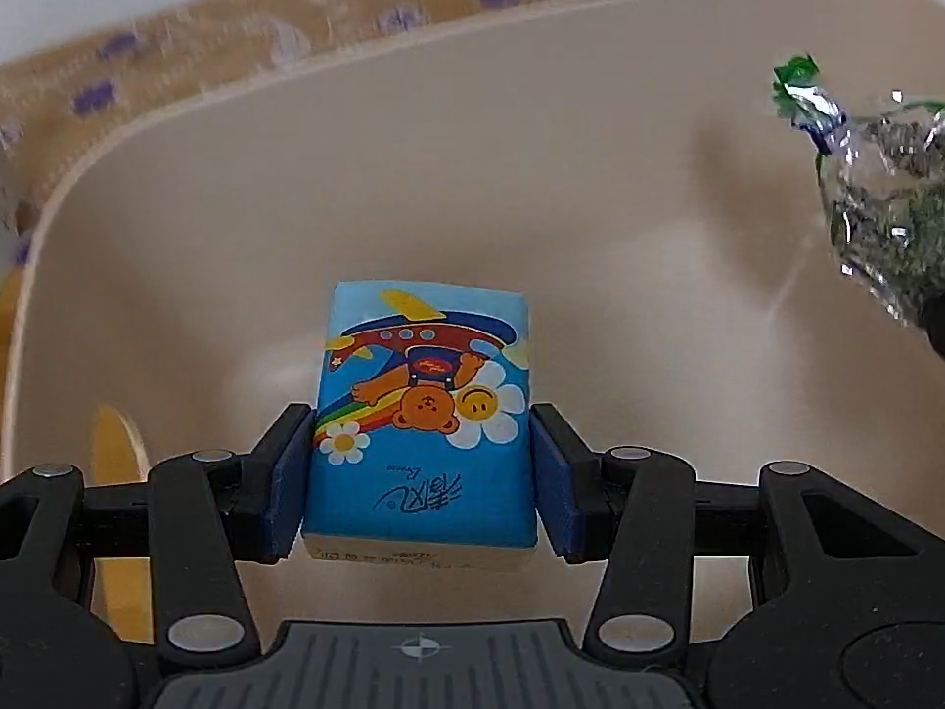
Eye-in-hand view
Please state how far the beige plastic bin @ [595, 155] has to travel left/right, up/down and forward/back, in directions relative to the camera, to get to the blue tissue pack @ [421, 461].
left: 0.059 meters, down: 0.069 meters and back: 0.113 meters
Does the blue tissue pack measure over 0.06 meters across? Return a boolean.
false
